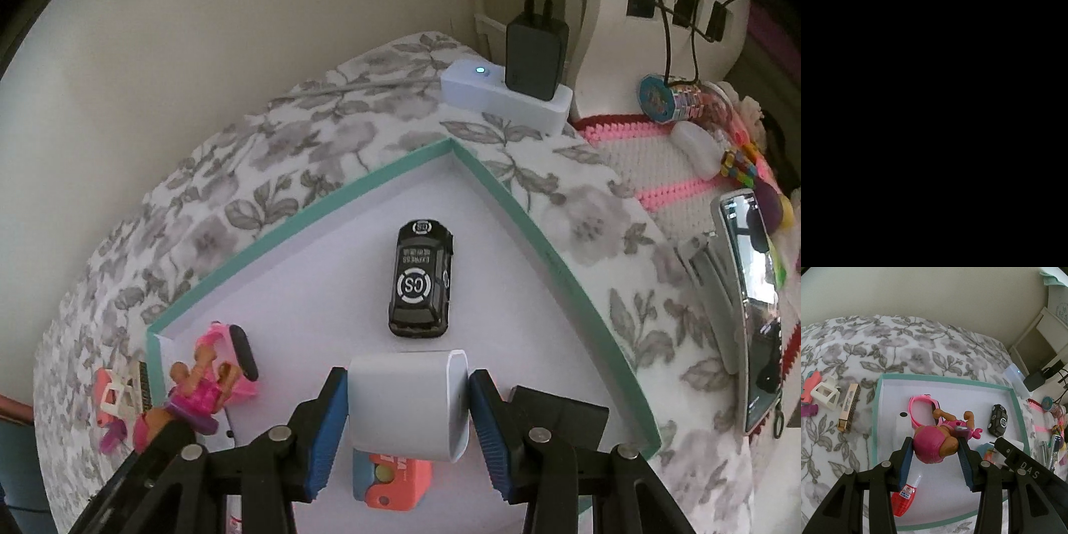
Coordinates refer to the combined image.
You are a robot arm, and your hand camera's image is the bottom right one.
How much farther from the camera is the bedspread seen at (914, 349) than the surface at (896, 390)? No need to be exact. Answer: 5 centimetres.
Length of the straight line joining the pink watch seen at (920, 406) and the bedspread seen at (914, 349)? No need to be exact. Answer: 14 centimetres.
For this image, determine the depth of the pink watch seen at (920, 406). No need to be exact. Answer: 21 centimetres.
Camera-to-surface at (921, 368) range? No need to be exact. Answer: 25 centimetres.
how far behind the surface at (992, 491), depth-wise, is the surface at (867, 322)? No need to be exact. Answer: 23 centimetres.
How far away from the viewer does the surface at (879, 468) sit? No need to be exact. Answer: 7 centimetres.
